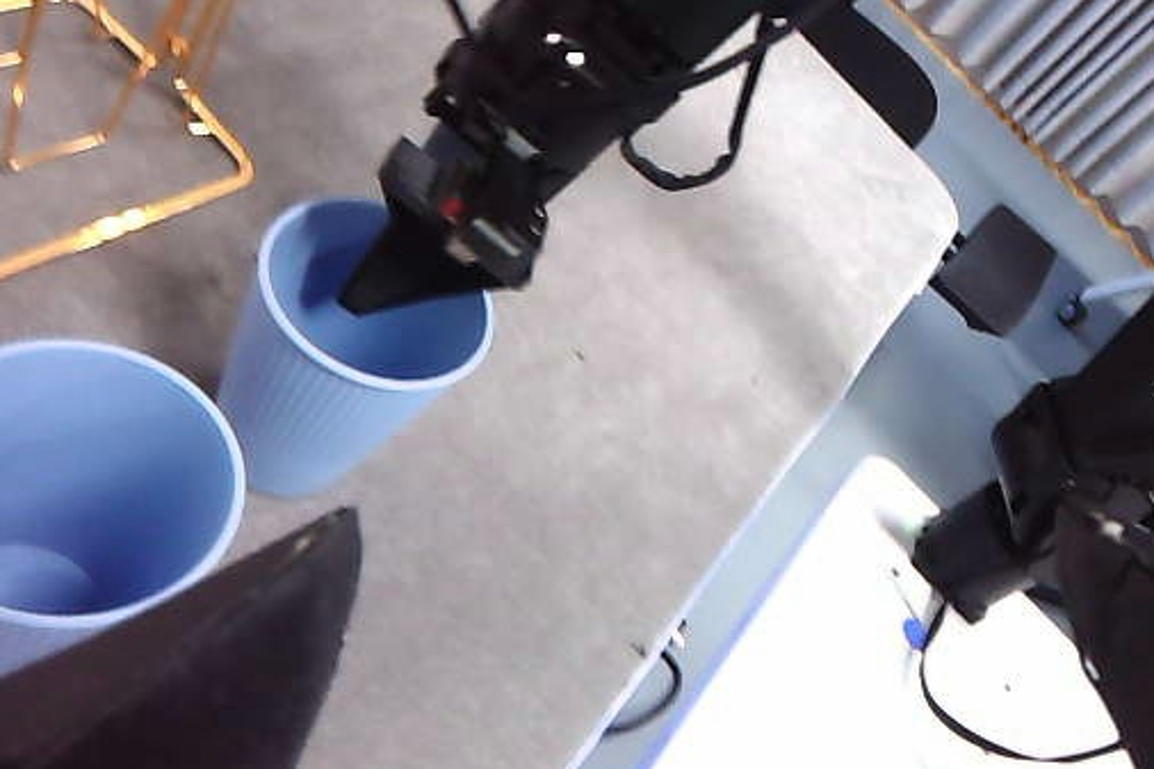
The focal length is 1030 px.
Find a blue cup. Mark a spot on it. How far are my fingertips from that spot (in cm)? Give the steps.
Where the fingertips would meet: pixel (709, 537), depth: about 13.3 cm
Blue cup: pixel (324, 382), depth: about 34.7 cm
Forward = object depth - fingertip depth = 34.7 - 13.3 = 21.4 cm
Right of the fingertips: about -12.9 cm
Down from the fingertips: about -0.9 cm
Distance = sqrt(forward^2 + right^2 + down^2) = sqrt(21.4^2 + (-12.9)^2 + (-0.9)^2) = 25.0 cm
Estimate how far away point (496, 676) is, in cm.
42.4
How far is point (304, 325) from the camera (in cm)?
40.8
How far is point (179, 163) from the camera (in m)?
0.484
